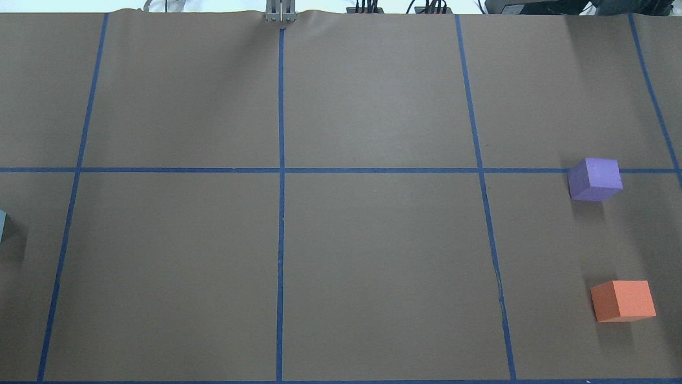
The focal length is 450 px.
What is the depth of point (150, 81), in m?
0.974
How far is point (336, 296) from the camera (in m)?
0.815
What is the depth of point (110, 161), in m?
0.901
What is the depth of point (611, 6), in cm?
114.4
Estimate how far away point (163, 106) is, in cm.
94.6
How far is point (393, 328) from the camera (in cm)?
79.4
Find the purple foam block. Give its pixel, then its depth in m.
(589, 179), 0.836 m
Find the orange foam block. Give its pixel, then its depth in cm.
(621, 300), 75.5 cm
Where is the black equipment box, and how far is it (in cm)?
(496, 3), 114.2 cm
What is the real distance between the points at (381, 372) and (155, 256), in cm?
45.2
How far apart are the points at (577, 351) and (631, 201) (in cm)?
33.2
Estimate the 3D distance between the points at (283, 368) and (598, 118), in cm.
82.6
